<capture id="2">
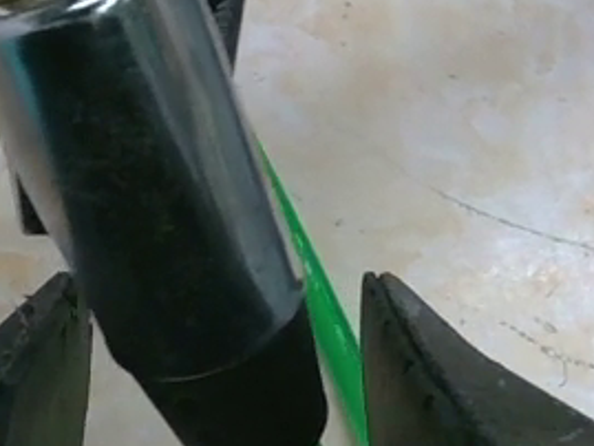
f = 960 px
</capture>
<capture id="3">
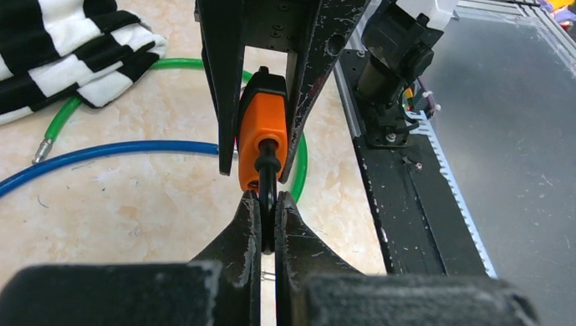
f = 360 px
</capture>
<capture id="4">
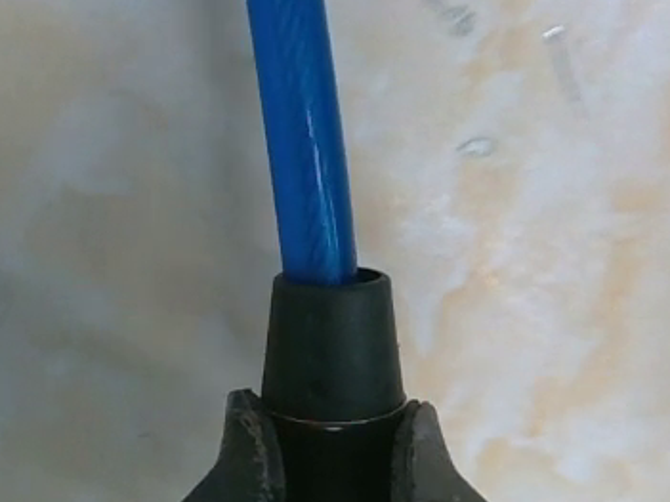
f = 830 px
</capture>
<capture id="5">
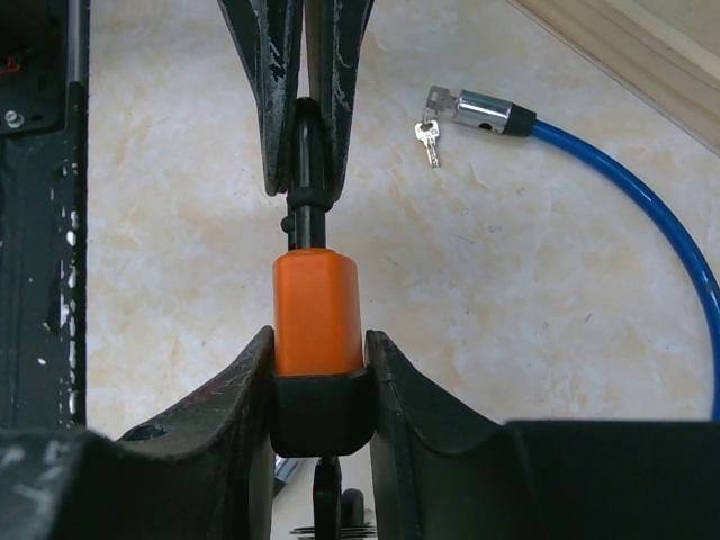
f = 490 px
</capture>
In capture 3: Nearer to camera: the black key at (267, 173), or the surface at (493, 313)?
Checking the black key at (267, 173) against the surface at (493, 313), the one with less depth is the surface at (493, 313).
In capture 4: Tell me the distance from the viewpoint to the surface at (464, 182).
The camera sees the surface at (464, 182) at a depth of 16.5 cm.
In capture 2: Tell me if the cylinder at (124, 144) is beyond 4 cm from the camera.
Yes.
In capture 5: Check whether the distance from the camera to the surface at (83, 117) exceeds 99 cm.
No.
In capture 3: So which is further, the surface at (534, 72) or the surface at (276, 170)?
Measured from the camera, the farther of the surface at (534, 72) and the surface at (276, 170) is the surface at (534, 72).
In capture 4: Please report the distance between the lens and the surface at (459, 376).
The distance between the camera and the surface at (459, 376) comes out to 17.4 cm.
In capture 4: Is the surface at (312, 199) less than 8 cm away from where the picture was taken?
No.
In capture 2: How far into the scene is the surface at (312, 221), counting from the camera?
Relative to the camera, the surface at (312, 221) sits at a depth of 33.9 cm.
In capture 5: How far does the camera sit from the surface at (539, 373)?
The distance from the camera to the surface at (539, 373) is 33.9 cm.
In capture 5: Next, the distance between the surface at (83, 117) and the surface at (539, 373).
A string stretched from the surface at (83, 117) to the surface at (539, 373) would measure 41.7 cm.
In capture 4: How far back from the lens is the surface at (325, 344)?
The surface at (325, 344) is at a depth of 13.1 cm.
